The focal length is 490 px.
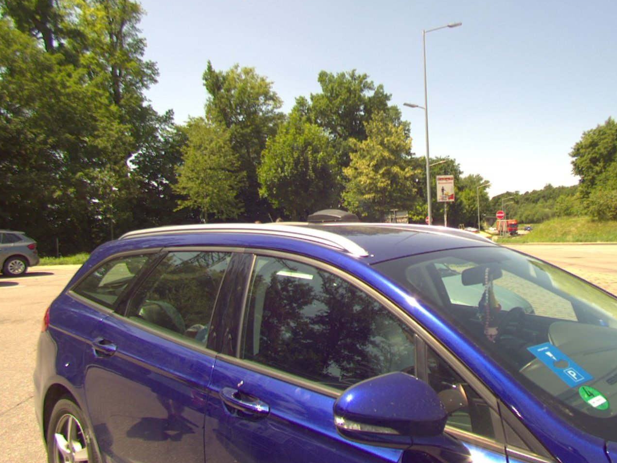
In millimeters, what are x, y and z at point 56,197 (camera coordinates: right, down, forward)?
(-12432, -1631, 25473)

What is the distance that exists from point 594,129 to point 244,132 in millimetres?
34981

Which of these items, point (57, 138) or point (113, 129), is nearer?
point (57, 138)

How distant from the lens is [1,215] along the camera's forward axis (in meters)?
29.0

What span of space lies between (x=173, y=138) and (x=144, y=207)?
6719 millimetres

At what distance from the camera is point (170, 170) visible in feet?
129

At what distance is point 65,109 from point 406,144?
18351 mm

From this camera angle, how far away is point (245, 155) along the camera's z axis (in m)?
48.0

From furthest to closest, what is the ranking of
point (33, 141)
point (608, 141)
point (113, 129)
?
1. point (608, 141)
2. point (113, 129)
3. point (33, 141)

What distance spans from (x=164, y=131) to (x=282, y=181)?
1571cm

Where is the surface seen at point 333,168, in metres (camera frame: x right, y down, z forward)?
(1.94, -4.55, 35.79)

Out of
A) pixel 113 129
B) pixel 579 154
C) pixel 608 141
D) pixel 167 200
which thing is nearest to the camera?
pixel 113 129

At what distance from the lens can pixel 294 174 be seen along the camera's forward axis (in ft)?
113

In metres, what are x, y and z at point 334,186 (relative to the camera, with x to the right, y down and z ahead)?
(2.06, -3.39, 37.40)

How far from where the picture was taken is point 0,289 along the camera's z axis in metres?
13.8

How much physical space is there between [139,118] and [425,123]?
73.8 ft

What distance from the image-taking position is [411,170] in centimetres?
2383

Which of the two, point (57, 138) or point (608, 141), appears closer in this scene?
point (57, 138)

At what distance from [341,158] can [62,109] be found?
44.9 metres

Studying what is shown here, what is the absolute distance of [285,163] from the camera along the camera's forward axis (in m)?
34.9

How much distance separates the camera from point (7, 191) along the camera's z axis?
2608cm

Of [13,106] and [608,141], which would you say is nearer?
[13,106]

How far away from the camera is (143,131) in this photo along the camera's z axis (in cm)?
4055
